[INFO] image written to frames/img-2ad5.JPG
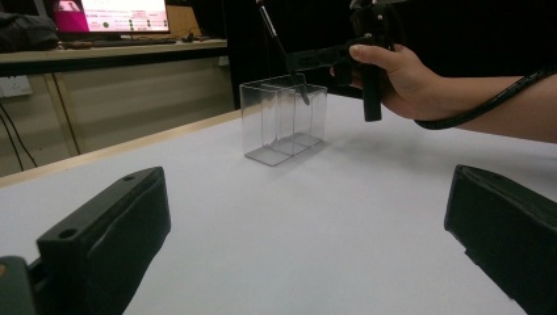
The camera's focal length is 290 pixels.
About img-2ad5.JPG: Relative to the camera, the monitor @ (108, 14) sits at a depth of 145 centimetres.
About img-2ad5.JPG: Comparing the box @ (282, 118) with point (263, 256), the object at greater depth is the box @ (282, 118).
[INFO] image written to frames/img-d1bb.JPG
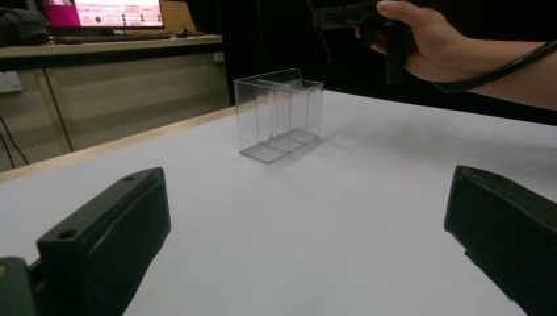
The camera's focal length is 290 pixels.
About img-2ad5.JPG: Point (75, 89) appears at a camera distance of 128 centimetres.
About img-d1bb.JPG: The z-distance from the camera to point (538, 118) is 57 centimetres.
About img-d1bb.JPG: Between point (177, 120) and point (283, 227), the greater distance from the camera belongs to point (177, 120).
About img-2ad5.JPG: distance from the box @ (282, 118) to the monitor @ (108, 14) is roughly 155 centimetres
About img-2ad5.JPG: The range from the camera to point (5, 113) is 110 centimetres.
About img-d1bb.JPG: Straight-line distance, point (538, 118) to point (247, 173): 61 centimetres.
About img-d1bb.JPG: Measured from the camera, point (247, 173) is 35 centimetres away.
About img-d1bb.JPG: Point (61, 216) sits 27 centimetres from the camera.
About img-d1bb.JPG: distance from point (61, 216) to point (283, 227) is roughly 21 centimetres
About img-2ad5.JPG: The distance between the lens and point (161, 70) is 158 centimetres.
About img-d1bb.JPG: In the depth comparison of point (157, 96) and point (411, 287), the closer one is point (411, 287).
